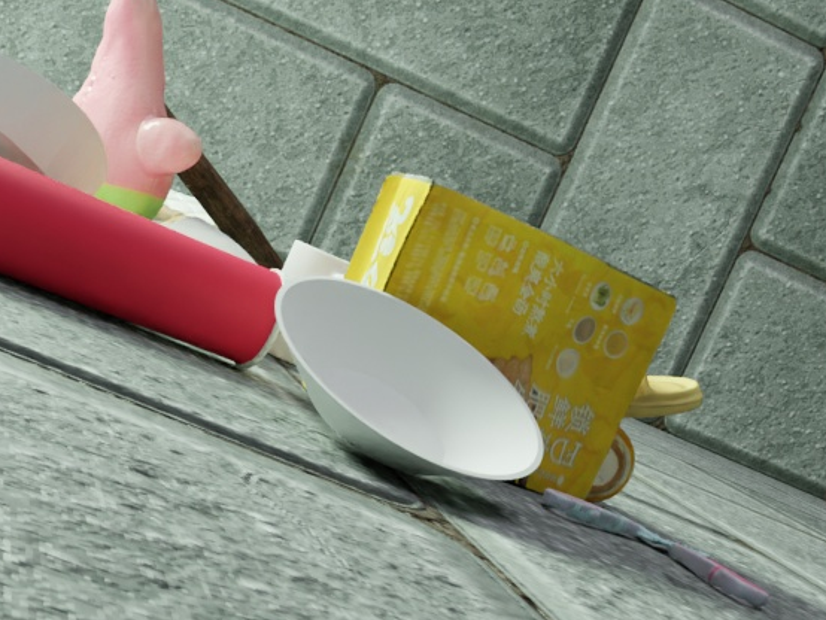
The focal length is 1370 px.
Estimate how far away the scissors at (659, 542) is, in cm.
89.7
